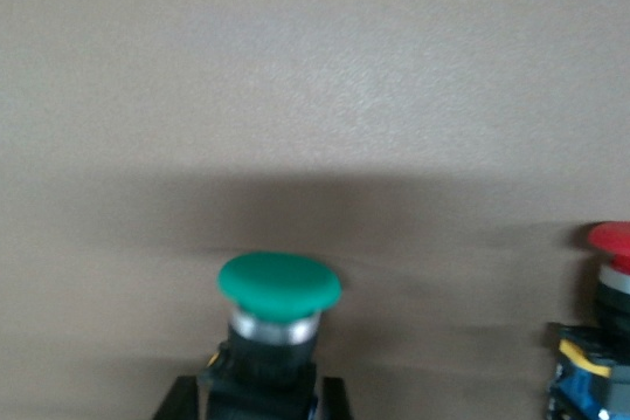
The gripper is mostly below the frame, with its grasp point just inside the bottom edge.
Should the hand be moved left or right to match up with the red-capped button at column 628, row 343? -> The red-capped button at column 628, row 343? right.
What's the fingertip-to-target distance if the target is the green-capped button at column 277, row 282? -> Around 0.052 m to the green-capped button at column 277, row 282.
